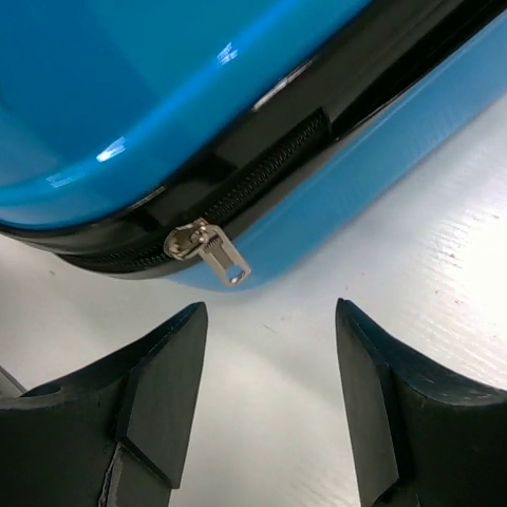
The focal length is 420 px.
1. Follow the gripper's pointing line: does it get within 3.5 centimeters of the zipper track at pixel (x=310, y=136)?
no
